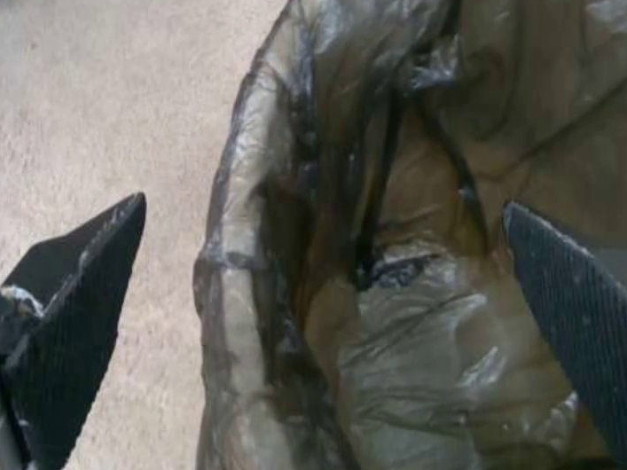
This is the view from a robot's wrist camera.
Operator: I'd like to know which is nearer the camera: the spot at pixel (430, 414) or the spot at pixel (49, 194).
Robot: The spot at pixel (430, 414) is closer to the camera.
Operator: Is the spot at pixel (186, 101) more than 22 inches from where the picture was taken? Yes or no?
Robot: no
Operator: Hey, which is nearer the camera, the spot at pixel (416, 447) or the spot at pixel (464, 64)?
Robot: The closer one is the spot at pixel (464, 64).
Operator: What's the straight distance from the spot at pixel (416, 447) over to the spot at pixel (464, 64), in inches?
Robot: It's about 8.8 inches.
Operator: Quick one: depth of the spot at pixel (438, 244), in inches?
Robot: That's 14.4 inches.
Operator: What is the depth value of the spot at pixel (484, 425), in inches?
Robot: Somewhere near 13.8 inches.
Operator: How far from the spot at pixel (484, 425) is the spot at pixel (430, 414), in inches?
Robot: About 1.6 inches.
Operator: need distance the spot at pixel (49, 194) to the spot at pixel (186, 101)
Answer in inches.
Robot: Looks like 6.0 inches.
